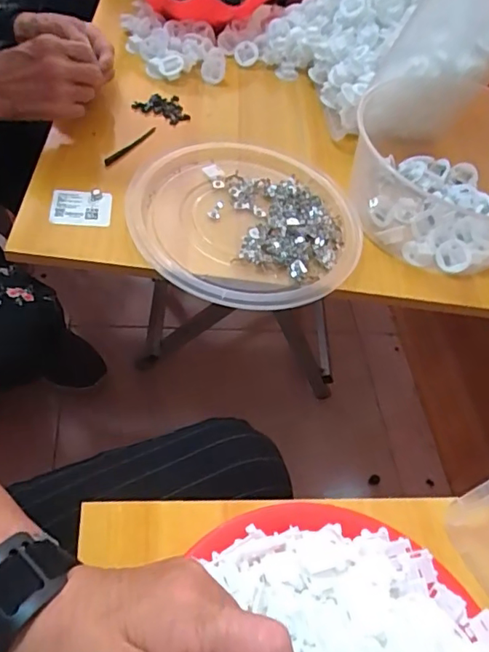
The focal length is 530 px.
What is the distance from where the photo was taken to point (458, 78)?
2.046 ft

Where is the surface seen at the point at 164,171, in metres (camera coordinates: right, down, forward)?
(-0.088, -0.169, 0.569)

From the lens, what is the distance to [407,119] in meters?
0.635

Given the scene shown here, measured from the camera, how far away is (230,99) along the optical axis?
0.732m

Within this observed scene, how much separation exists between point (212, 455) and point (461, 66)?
0.518 metres

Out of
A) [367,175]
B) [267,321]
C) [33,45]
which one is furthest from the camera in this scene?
[267,321]

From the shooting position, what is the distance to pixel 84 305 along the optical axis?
114.9cm

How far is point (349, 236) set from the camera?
0.558 meters

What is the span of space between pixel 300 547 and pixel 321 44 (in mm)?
676

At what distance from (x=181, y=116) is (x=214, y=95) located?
109mm

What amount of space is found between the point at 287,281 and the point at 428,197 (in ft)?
0.681

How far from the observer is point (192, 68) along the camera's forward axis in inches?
27.67

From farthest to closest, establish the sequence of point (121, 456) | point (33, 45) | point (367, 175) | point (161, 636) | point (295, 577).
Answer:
point (367, 175), point (33, 45), point (121, 456), point (295, 577), point (161, 636)

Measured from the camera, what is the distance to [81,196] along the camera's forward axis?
20.74 inches

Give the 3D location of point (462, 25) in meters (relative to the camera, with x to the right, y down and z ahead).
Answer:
(0.239, -0.333, 0.598)

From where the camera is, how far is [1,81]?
1.591ft

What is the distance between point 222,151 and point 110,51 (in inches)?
6.64

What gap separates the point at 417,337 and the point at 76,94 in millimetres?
814

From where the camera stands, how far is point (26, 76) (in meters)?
0.490

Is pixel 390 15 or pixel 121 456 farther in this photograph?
pixel 390 15

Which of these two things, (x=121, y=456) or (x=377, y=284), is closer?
(x=121, y=456)

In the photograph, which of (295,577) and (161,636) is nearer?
(161,636)

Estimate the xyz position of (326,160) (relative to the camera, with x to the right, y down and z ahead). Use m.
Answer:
(0.103, -0.211, 0.678)
